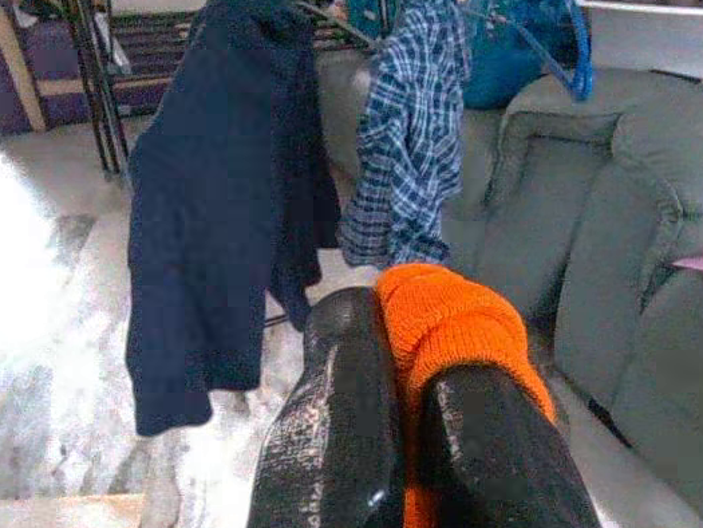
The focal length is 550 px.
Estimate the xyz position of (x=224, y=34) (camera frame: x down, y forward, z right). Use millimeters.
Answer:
(-192, 464, -106)

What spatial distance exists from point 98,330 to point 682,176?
3.633 feet

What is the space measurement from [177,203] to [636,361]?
0.734 m

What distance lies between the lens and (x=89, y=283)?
1281 mm

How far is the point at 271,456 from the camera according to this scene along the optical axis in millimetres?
63

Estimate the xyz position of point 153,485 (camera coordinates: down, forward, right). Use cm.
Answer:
(36.9, 89.5, -32.9)

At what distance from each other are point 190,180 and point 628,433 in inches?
33.30

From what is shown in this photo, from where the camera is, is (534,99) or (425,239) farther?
(534,99)

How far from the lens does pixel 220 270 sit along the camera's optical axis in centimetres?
49.9

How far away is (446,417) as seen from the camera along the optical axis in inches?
2.39

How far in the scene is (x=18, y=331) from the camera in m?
1.150

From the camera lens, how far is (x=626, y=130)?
2.614ft

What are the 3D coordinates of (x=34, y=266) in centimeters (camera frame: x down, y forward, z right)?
(0.5, 132.0, -76.4)

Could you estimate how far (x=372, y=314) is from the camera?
0.075 m

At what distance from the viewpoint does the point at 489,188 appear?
1.065 m

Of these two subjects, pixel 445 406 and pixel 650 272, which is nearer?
pixel 445 406

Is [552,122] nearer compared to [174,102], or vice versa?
[174,102]

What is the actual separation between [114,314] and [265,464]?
4.117ft

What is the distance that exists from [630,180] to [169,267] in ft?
2.178

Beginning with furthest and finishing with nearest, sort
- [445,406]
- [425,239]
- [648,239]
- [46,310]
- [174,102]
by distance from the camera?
1. [46,310]
2. [648,239]
3. [425,239]
4. [174,102]
5. [445,406]

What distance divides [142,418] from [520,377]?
449 millimetres

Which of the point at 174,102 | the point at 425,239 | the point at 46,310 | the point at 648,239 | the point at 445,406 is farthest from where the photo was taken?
the point at 46,310

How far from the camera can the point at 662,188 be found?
740 millimetres
